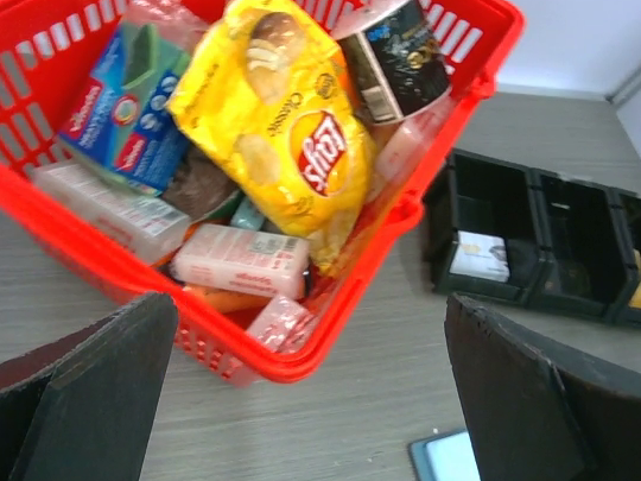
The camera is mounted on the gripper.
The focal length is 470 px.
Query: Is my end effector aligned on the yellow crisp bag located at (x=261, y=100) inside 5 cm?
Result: No
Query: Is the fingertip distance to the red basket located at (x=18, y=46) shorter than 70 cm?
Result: Yes
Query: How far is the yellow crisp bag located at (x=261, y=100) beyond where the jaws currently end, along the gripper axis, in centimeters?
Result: 28
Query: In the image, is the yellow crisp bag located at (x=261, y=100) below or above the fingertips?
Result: Above
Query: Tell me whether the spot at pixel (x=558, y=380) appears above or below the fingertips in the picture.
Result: Below
